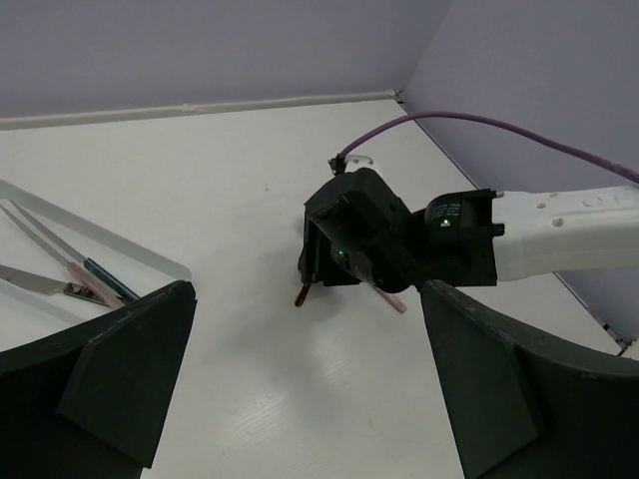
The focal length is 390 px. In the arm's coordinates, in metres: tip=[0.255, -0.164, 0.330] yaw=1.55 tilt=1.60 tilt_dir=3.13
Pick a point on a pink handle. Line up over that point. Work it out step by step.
Pink handle: at (74, 268)
Spot straight below the gripper: (214, 463)
Error right in the picture ~ -0.189 m
Error up in the picture ~ 0.176 m
Picture right, in the arm's axes = (cos(yaw), sin(yaw)) = (cos(1.55), sin(1.55)) = (0.021, 1.000)
Picture up, in the arm's axes = (-sin(yaw), cos(yaw)) = (-1.000, 0.021)
Move = error right * picture right + error up * picture up = -0.189 * (0.021, 1.000) + 0.176 * (-1.000, 0.021) = (-0.180, -0.185) m
New position = tip + move = (0.255, -0.164) + (-0.180, -0.185) = (0.075, -0.349) m
Distance to move = sqrt((-0.180)**2 + (-0.185)**2) = 0.258 m
Lined up to begin with (within 0.02 m)? 0.258 >= 0.02, so no
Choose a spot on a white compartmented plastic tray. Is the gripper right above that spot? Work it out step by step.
White compartmented plastic tray: at (32, 314)
Spot straight below the gripper: (214, 463)
Error right in the picture ~ -0.210 m
Error up in the picture ~ 0.121 m
Picture right, in the arm's axes = (cos(yaw), sin(yaw)) = (cos(1.55), sin(1.55)) = (0.021, 1.000)
Picture up, in the arm's axes = (-sin(yaw), cos(yaw)) = (-1.000, 0.021)
Move = error right * picture right + error up * picture up = -0.210 * (0.021, 1.000) + 0.121 * (-1.000, 0.021) = (-0.125, -0.207) m
New position = tip + move = (0.255, -0.164) + (-0.125, -0.207) = (0.130, -0.371) m
Distance to move = sqrt((-0.125)**2 + (-0.207)**2) = 0.242 m
Lined up (within 0.02 m)? 0.242 >= 0.02, so no
